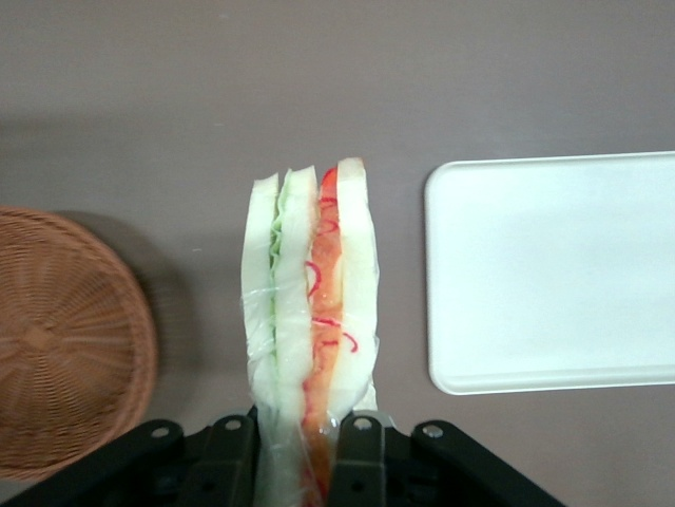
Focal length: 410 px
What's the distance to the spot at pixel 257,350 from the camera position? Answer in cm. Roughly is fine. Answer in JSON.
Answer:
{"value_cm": 13}
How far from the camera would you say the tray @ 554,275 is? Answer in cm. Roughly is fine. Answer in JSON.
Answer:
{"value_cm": 47}
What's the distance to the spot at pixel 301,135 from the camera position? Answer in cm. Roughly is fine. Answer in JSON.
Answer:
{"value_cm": 45}
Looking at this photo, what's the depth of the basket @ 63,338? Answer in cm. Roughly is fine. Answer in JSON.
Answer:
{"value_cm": 46}
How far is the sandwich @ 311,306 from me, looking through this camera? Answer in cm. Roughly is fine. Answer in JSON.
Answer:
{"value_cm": 13}
